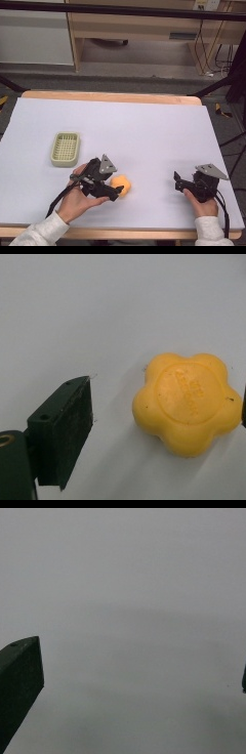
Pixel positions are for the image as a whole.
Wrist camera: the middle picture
A gripper closing on the yellow-orange flower-shaped soap at (187, 403) needs an opening of about 61 mm.
